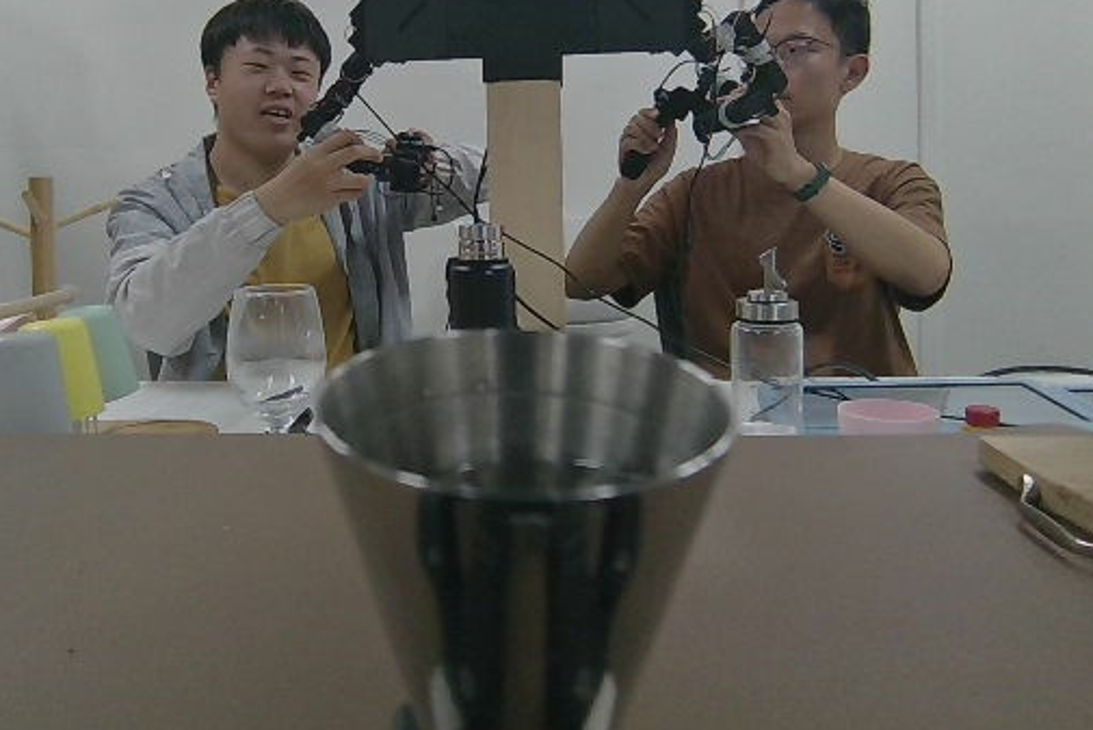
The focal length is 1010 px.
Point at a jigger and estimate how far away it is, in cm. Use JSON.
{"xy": [540, 527], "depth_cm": 15.1}
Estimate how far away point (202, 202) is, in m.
1.571
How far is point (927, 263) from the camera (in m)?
1.481
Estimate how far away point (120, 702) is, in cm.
34.3
